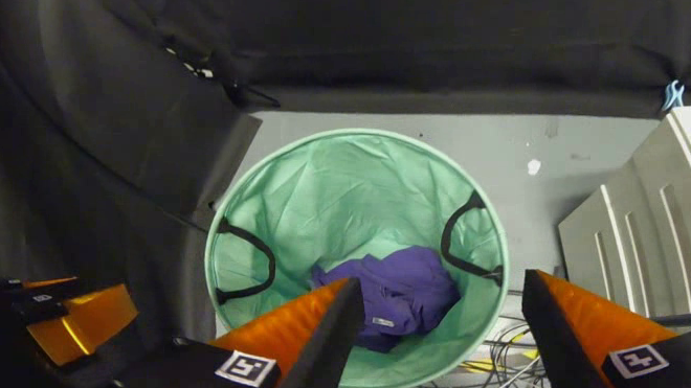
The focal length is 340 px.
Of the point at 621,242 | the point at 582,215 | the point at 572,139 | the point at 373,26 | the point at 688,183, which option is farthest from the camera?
the point at 572,139

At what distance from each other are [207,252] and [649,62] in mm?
1128

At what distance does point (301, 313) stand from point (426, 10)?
2.367ft

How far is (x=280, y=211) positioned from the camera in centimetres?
57.6

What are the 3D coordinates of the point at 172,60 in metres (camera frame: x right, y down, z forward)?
(-0.580, -0.429, 0.878)

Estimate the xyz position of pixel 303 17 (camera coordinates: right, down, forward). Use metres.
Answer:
(-0.125, -0.456, 0.684)

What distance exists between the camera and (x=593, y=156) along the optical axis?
0.808m

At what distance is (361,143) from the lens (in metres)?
0.487

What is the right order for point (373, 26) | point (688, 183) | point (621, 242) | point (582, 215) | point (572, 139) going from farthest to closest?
1. point (572, 139)
2. point (373, 26)
3. point (582, 215)
4. point (621, 242)
5. point (688, 183)

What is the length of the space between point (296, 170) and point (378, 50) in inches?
17.61

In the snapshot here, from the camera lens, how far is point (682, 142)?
23.9 centimetres

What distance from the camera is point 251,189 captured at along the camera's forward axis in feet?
1.671

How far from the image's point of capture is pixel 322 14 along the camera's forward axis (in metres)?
0.668

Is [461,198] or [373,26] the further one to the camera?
[373,26]

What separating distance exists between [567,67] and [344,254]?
800mm

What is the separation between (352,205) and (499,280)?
390mm

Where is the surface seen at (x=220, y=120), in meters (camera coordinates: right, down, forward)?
(-0.457, -0.269, 1.110)

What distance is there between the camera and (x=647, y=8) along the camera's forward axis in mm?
408

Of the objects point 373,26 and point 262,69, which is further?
point 262,69

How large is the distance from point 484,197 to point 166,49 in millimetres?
1009

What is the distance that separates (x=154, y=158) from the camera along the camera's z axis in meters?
0.906

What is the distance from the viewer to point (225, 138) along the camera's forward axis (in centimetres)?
114.2

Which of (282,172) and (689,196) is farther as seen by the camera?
(282,172)
